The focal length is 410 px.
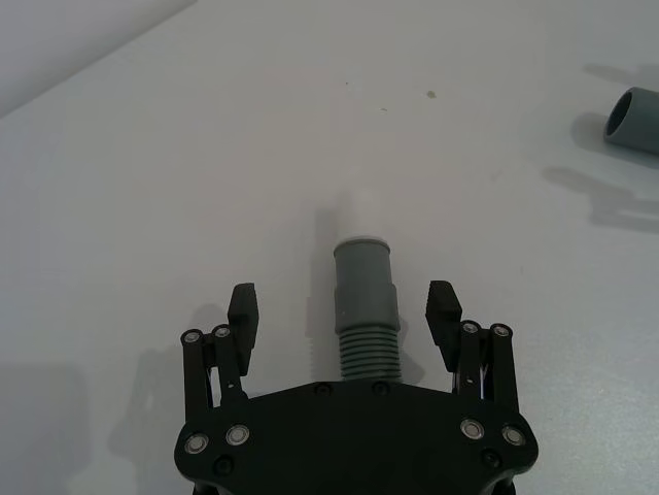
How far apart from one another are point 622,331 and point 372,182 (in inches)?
5.29

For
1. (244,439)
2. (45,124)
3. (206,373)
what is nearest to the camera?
(244,439)

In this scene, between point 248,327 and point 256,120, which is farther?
point 256,120

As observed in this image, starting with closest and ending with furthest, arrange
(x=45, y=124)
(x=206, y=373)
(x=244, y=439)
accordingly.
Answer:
(x=244, y=439)
(x=206, y=373)
(x=45, y=124)

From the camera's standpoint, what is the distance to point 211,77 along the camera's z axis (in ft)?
0.72

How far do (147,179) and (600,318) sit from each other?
22.0 cm

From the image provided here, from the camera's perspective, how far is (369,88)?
22.9 centimetres

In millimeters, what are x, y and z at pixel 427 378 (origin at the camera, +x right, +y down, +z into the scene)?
(40, 52, 162)

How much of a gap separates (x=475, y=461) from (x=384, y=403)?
0.02 m

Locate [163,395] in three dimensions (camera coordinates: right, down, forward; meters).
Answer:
(-0.064, 0.056, 0.155)

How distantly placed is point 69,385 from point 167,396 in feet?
0.12

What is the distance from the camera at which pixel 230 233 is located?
0.18 m

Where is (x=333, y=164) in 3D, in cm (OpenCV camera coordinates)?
(0.2, -4.2, 20.3)

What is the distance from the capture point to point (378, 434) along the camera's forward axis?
94mm

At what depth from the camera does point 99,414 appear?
0.493 feet

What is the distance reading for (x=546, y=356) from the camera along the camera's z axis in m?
0.17

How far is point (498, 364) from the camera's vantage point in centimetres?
12.4

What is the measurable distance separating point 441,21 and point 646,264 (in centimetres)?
18.9

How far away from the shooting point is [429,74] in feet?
0.79

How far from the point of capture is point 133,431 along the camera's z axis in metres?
0.15

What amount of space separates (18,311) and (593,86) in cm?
33.7

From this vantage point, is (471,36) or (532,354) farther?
(471,36)

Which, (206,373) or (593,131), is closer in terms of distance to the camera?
(206,373)
